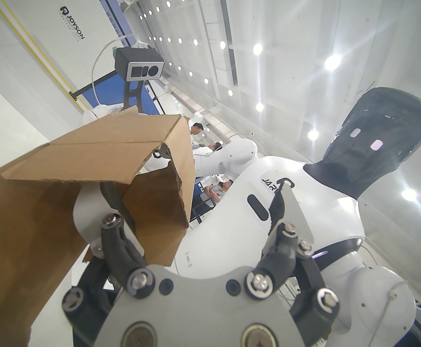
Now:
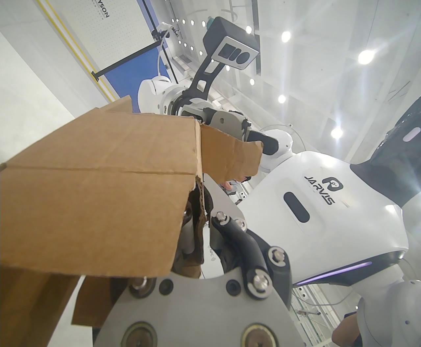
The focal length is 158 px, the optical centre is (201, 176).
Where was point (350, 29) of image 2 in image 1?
[315, 38]
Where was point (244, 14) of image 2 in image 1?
[218, 30]
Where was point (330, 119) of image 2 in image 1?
[306, 122]
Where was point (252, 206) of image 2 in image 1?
[221, 210]
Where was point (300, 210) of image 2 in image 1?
[261, 210]
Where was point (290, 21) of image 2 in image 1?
[261, 34]
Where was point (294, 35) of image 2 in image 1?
[265, 47]
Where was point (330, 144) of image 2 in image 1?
[308, 146]
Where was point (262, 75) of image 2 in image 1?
[239, 85]
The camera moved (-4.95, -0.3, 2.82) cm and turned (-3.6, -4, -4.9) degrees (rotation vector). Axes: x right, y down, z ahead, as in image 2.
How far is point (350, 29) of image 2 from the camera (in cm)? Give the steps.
Same point in image 1: (315, 38)
Lens distortion: too large to triangulate
Estimated depth ≈ 263.1 cm
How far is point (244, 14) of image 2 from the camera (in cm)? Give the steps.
Same point in image 1: (218, 30)
Lens distortion: too large to triangulate
Estimated depth ≈ 415.0 cm
